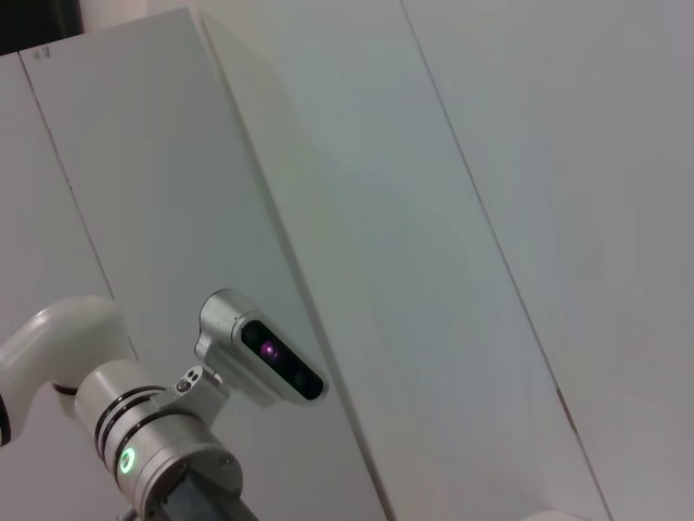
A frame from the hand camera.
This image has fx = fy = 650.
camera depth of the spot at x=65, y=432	1.33 meters
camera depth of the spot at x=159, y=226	1.37 meters
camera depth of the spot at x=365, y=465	1.39 meters
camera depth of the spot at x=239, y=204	1.39 meters
